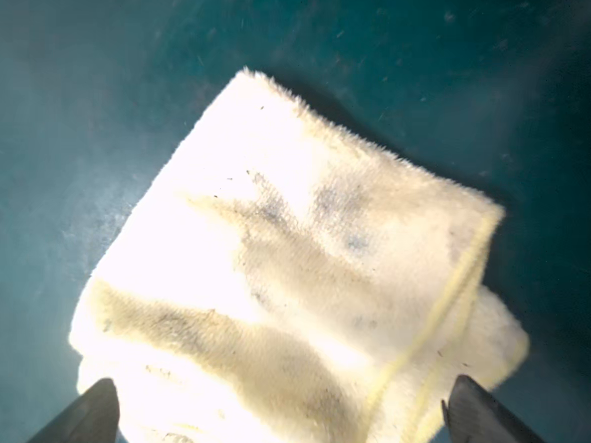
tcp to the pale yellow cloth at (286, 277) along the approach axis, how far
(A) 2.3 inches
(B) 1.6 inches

(A)

